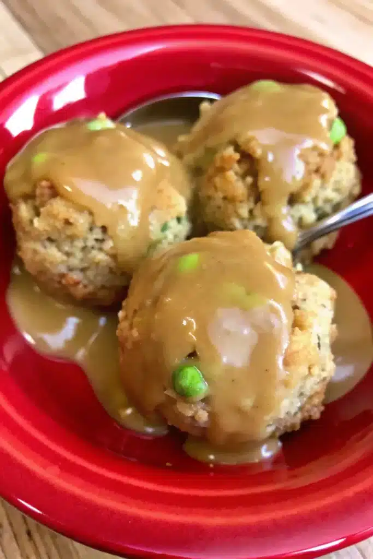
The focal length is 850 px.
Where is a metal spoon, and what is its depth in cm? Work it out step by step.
Location: (168, 108)
Edges: (118, 120), (219, 95)
Size in pixels = √((219 - 118)² + (120 - 95)²) = 104 px
Physical size ≈ 3.2 cm
Distance = focal length · physical size / size in pixels = 850 · 3.2 / 104 = 26.2 cm
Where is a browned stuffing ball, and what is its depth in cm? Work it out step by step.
Location: (228, 338)
Edges: (123, 304), (333, 372)
Size in pixels = √((333 - 123)² + (372 - 304)²) = 221 px
Physical size ≈ 5.0 cm
Distance = focal length · physical size / size in pixels = 850 · 5.0 / 221 = 19.2 cm
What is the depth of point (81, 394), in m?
0.216
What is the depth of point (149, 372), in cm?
19.5
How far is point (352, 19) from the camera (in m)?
0.312
